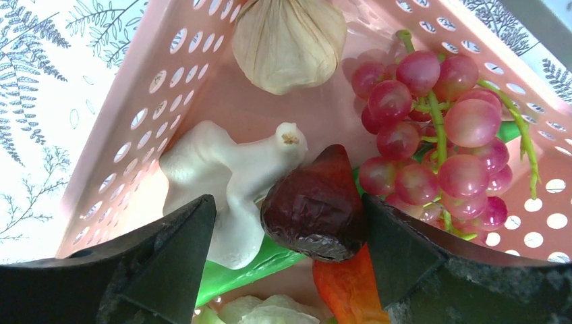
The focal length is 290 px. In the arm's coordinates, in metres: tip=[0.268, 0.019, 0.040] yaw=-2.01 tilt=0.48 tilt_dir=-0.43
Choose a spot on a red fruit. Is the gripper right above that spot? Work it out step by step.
Red fruit: pixel (312, 217)
Going straight down, the gripper lands at: (287, 201)
Gap right in the picture ≈ 0.011 m
Gap up in the picture ≈ 0.010 m (as if seen from straight overhead; perspective puts the point's pixel below the landing spot)
Picture right, in the arm's axes = (cos(yaw), sin(yaw)) = (cos(-2.01), sin(-2.01)) = (-0.425, -0.905)
Picture up, in the arm's axes = (-sin(yaw), cos(yaw)) = (0.905, -0.425)
Move = gap right · picture right + gap up · picture up = 0.011 · (-0.425, -0.905) + 0.010 · (0.905, -0.425) = (0.004, -0.014) m
Target = tip + move = (0.268, 0.019) + (0.004, -0.014) = (0.272, 0.005) m
Distance to move = √(0.004² + (-0.014)²) = 0.015 m
Lined up (within 0.02 m)? 0.015 < 0.02, so yes
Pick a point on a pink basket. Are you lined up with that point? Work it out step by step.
Pink basket: pixel (181, 84)
Going straight down, the gripper lands at: (287, 201)
Gap right in the picture ≈ -0.042 m
Gap up in the picture ≈ 0.060 m
Picture right, in the arm's axes = (cos(yaw), sin(yaw)) = (cos(-2.01), sin(-2.01)) = (-0.425, -0.905)
Picture up, in the arm's axes = (-sin(yaw), cos(yaw)) = (0.905, -0.425)
Move = gap right · picture right + gap up · picture up = -0.042 · (-0.425, -0.905) + 0.060 · (0.905, -0.425) = (0.072, 0.013) m
Target = tip + move = (0.268, 0.019) + (0.072, 0.013) = (0.340, 0.032) m
Distance to move = √(0.072² + 0.013²) = 0.073 m
Lined up (within 0.02 m)? 0.073 ≥ 0.02, so no
